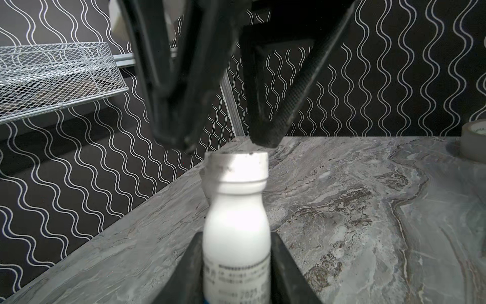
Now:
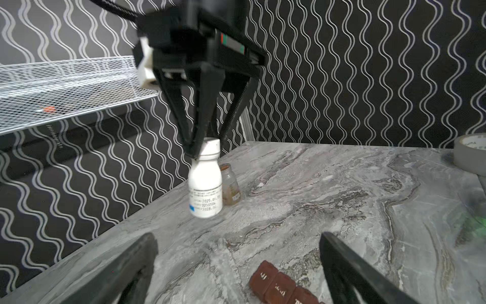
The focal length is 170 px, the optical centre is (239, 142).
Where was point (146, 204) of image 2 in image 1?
[125, 213]
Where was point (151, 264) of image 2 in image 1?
on the gripper
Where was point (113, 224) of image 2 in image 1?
[86, 240]
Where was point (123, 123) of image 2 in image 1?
[91, 124]
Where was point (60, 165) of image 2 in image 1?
[12, 178]
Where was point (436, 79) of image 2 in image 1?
[439, 60]
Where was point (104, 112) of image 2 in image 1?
[65, 111]
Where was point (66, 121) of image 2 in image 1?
[14, 124]
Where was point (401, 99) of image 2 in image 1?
[400, 84]
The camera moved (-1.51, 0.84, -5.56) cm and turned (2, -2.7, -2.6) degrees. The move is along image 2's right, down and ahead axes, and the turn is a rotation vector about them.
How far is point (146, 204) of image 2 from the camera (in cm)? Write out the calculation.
Match in image 1: (125, 213)
Lens distortion: small, but non-square pixels can throw off triangulation
Depth ≈ 60.1 cm
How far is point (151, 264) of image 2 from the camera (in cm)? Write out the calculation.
Match in image 1: it moves with the camera, so can't triangulate
Depth ≈ 8.9 cm
